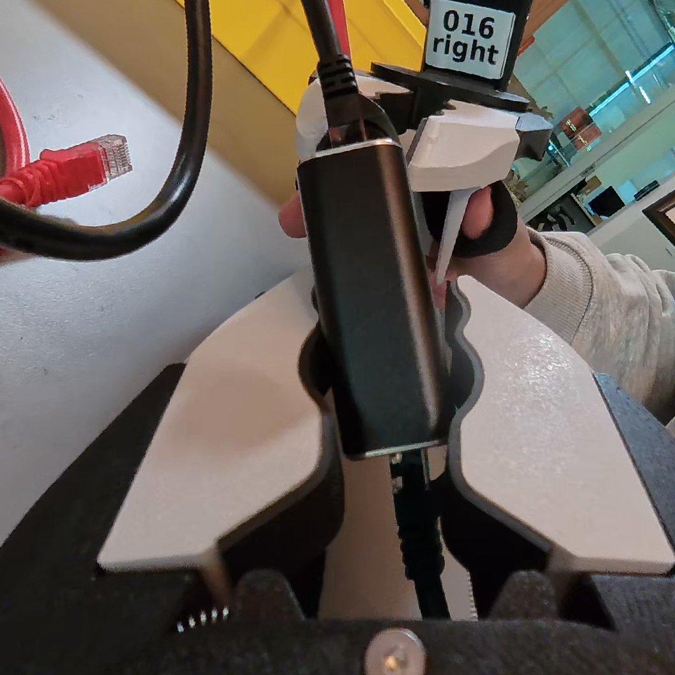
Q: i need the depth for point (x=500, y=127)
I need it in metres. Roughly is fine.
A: Depth: 0.15 metres.
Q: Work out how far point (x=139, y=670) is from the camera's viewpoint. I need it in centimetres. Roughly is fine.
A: 5 centimetres from the camera.
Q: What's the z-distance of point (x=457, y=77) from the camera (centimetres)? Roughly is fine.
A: Close to 24 centimetres.
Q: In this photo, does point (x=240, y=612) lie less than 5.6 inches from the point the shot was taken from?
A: Yep.
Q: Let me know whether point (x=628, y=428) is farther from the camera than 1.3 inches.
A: Yep.
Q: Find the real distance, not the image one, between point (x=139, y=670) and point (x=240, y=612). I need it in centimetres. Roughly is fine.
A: Approximately 1 centimetre.
